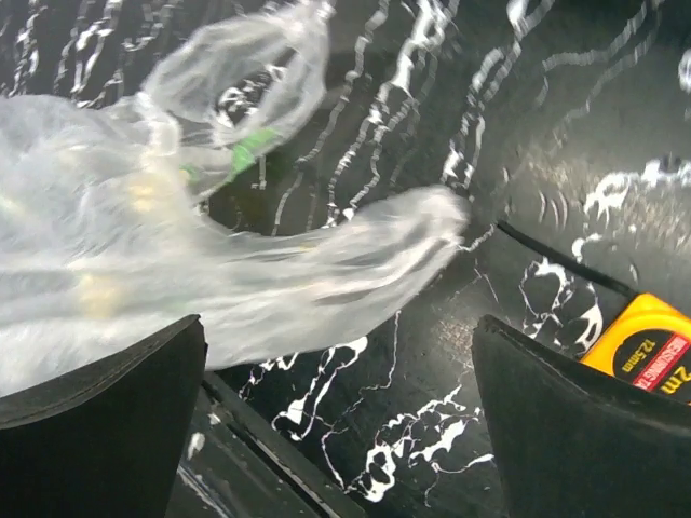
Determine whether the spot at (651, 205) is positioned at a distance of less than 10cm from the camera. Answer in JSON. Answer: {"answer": false}
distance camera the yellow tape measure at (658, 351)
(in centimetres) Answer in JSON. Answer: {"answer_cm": 23.1}
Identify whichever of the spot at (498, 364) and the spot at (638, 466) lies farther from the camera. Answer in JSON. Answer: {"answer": "spot at (498, 364)"}
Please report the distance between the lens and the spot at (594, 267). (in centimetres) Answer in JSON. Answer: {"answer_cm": 26.2}
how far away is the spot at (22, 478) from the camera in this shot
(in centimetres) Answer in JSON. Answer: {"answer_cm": 6.4}
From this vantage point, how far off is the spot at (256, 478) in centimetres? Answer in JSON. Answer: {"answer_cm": 37.5}
